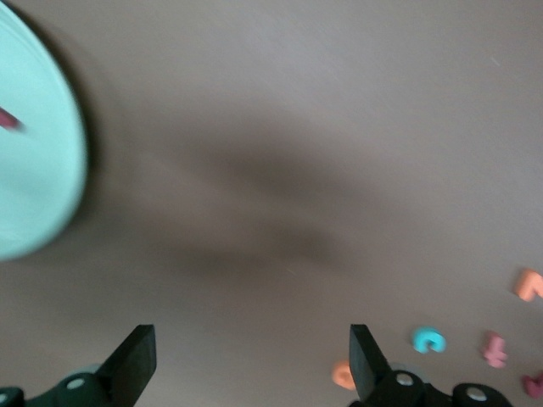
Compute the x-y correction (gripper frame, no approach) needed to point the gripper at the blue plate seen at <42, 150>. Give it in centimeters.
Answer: left: 16.1 cm, then up: 9.7 cm
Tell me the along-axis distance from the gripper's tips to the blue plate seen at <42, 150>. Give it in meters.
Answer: 0.086 m
